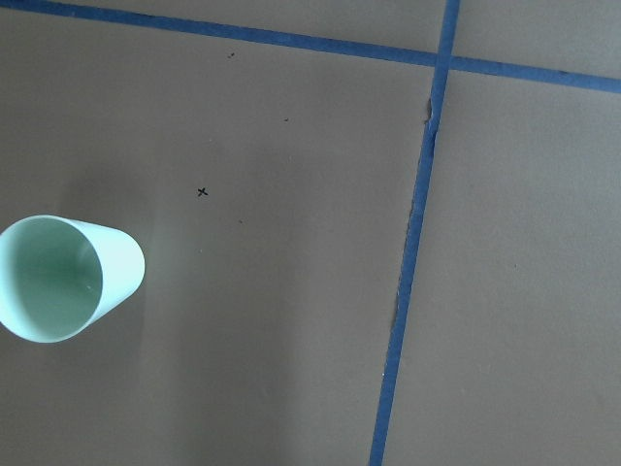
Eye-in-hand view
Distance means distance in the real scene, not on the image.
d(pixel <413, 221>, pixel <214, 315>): 0.170 metres.
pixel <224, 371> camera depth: 0.351 metres.
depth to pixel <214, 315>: 0.350 metres.
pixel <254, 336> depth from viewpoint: 0.349 metres.
